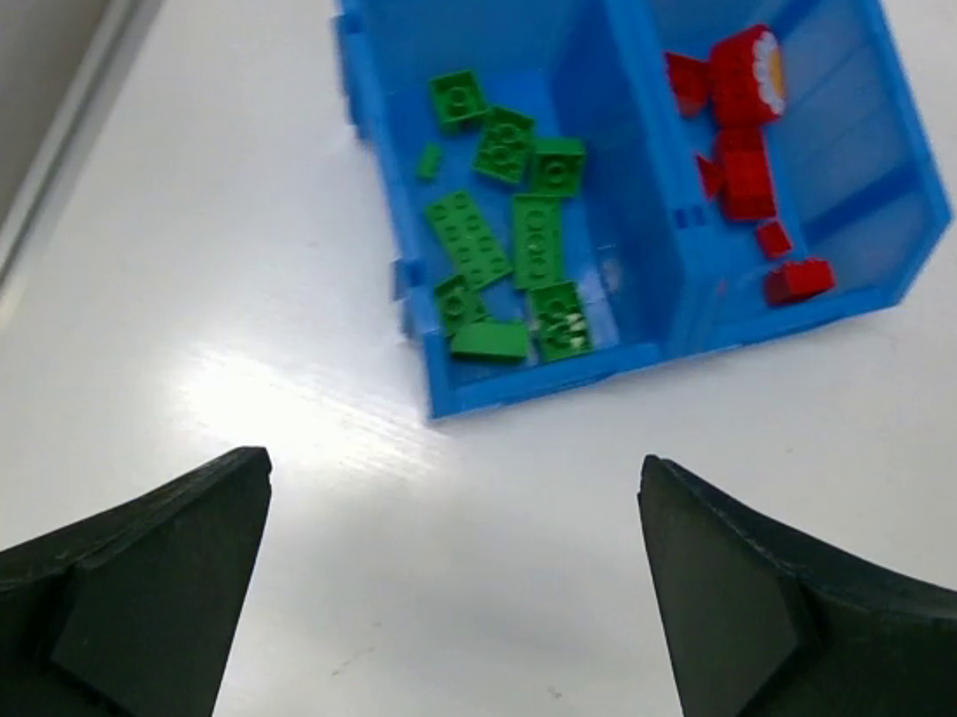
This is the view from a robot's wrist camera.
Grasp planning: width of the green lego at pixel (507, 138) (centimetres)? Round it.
3 centimetres
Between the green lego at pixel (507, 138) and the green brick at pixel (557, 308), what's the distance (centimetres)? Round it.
12 centimetres
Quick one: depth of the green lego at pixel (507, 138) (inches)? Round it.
18 inches
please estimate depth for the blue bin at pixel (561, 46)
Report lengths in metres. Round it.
0.43 metres
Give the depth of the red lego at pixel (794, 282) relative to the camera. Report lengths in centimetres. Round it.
44 centimetres
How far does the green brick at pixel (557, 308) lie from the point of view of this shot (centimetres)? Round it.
44 centimetres
